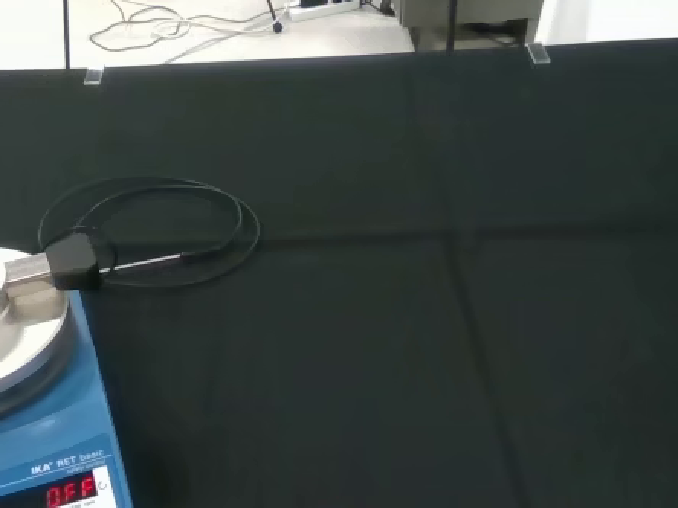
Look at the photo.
deeper object, the surface at (187, 128) vs the surface at (318, 19) = The surface at (318, 19)
the surface at (428, 186) camera depth = 85.7 cm
camera distance difference the surface at (168, 101) vs the surface at (272, 398) = 31.8 cm
the surface at (45, 302) compared to the surface at (17, 148), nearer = The surface at (45, 302)
dist the surface at (187, 128) to the surface at (168, 101) = 6.0 cm
